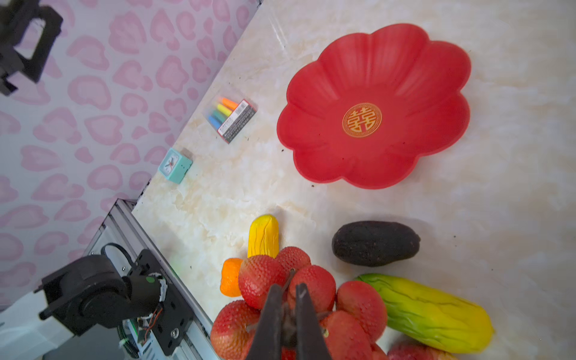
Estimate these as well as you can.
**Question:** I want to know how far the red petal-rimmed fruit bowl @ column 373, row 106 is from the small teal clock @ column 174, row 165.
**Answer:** ~42.2 cm

